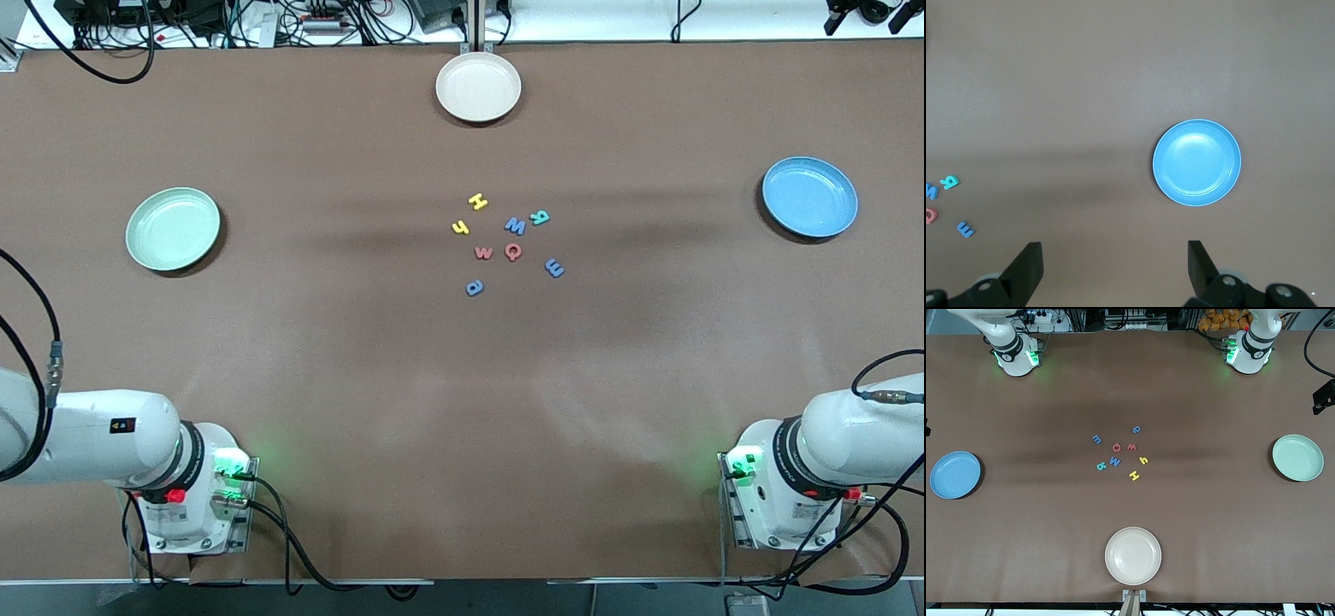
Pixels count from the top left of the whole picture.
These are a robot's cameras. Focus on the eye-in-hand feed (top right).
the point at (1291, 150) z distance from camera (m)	0.565
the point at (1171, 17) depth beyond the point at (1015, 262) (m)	0.405
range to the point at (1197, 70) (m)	0.543
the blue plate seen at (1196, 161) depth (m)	0.565
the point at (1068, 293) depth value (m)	0.618
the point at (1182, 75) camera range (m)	0.545
